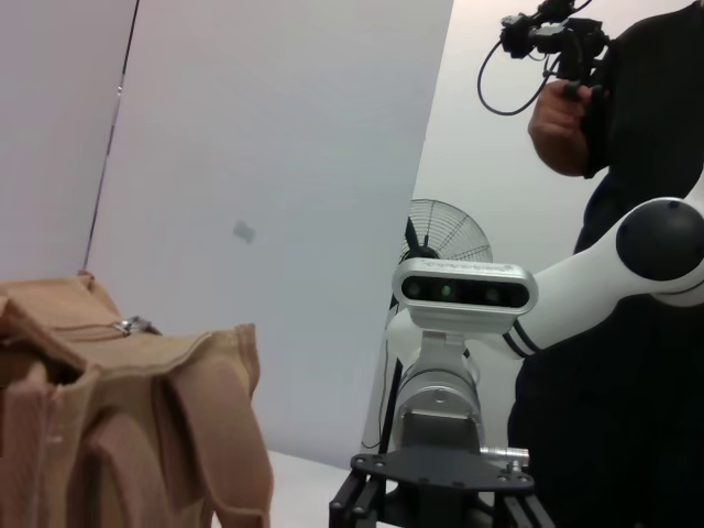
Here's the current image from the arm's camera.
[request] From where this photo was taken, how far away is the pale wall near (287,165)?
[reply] ~0.858 metres
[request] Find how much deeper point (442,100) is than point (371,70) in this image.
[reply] ~1.281 metres
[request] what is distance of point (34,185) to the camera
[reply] ~0.736 metres
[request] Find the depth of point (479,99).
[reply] ~2.130 metres
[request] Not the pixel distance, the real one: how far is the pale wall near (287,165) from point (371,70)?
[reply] ~0.159 metres
